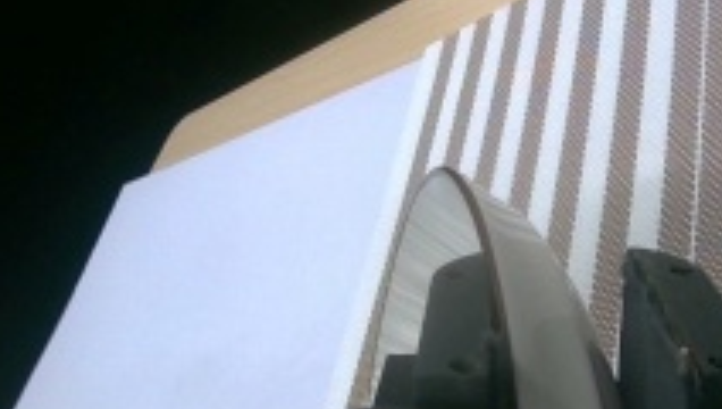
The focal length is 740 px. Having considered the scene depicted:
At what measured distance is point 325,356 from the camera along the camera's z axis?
12.80 inches

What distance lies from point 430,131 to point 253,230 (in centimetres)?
14.6

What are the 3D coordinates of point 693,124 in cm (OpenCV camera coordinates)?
(10.7, -2.6, 22.8)

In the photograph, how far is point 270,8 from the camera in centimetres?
140.0

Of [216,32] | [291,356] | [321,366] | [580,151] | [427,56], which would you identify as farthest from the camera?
[216,32]

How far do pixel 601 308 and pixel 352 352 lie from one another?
124mm

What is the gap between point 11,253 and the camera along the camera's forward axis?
40.34 inches

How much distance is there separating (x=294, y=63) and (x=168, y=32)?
741 mm

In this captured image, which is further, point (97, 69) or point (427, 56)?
point (97, 69)

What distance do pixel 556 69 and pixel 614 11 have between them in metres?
0.032

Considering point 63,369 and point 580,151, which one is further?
point 63,369

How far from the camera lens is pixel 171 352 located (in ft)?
1.482

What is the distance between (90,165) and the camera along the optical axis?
111.4 centimetres

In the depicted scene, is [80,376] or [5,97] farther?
[5,97]

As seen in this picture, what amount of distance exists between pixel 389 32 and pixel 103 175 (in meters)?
0.766

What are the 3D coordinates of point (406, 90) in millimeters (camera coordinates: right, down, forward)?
(26, -59, 395)

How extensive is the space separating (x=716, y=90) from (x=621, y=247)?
60 mm

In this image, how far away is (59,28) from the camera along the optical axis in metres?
1.130

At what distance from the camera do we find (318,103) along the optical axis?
474 mm

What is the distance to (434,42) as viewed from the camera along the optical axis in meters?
0.397

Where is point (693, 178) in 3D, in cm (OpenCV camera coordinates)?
(10.2, -0.8, 21.6)

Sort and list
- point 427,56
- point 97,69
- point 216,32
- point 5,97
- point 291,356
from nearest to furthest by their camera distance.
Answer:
1. point 291,356
2. point 427,56
3. point 5,97
4. point 97,69
5. point 216,32

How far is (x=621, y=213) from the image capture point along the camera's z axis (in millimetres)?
232
